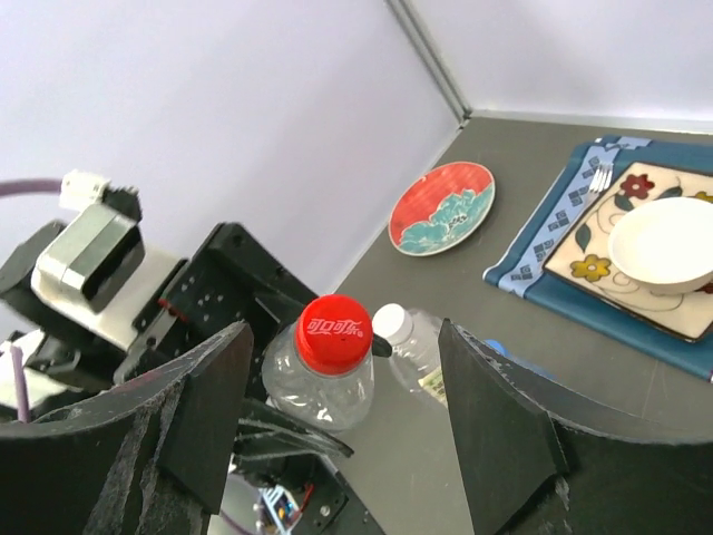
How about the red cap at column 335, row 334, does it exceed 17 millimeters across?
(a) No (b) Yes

(b)

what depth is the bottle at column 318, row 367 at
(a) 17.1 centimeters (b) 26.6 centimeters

(a)

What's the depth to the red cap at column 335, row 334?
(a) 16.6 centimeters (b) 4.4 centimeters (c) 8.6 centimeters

(a)

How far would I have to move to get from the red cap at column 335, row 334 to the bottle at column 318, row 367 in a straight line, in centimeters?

1.6 centimeters.

